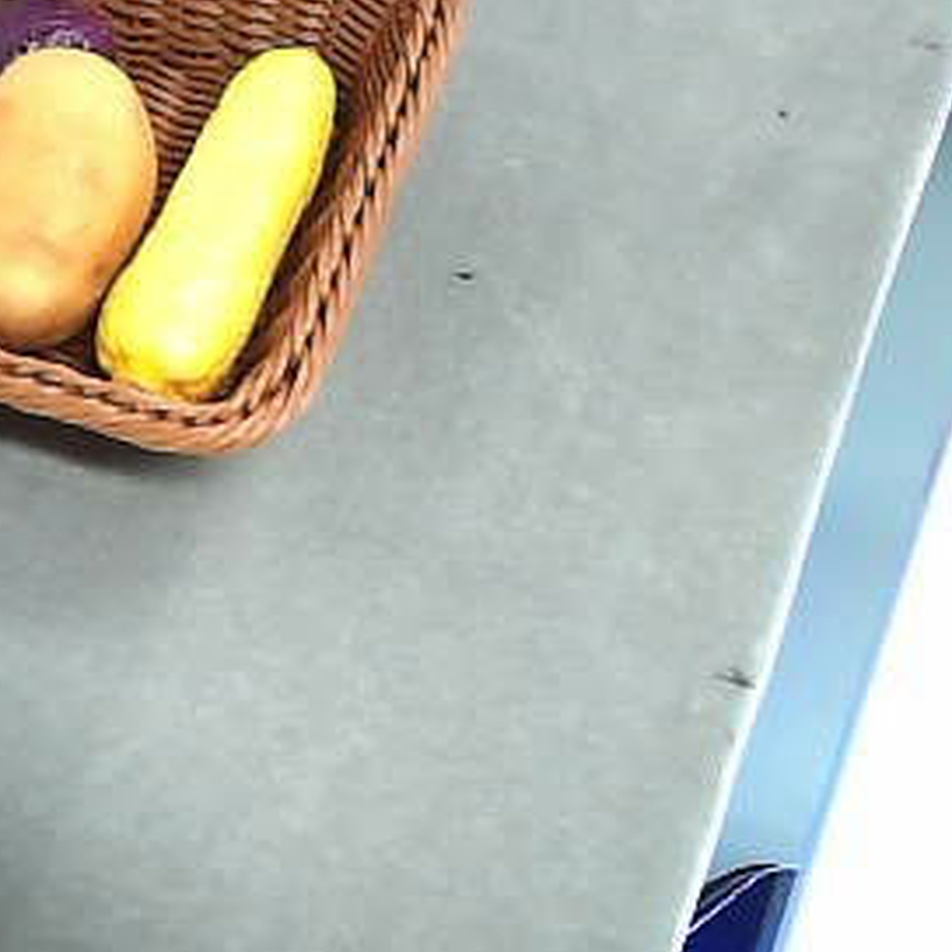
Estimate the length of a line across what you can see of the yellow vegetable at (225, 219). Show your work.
Actual size ~ 3.6 cm
Edges: (173, 191), (284, 251)
Size in the image = sqrt((284 - 173)**2 + (251 - 191)**2) = 126 px
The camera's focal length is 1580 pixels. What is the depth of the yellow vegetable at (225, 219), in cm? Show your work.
Depth = focal length * actual size / size in the image = 1580 * 3.6 / 126 = 45.1 cm
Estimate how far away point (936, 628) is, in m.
0.47
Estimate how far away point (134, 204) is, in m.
0.48
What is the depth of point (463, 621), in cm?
48.3
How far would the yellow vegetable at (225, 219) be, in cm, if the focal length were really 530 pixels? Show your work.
Depth = focal length * actual size / size in the image = 530 * 3.6 / 126 = 15.1 cm
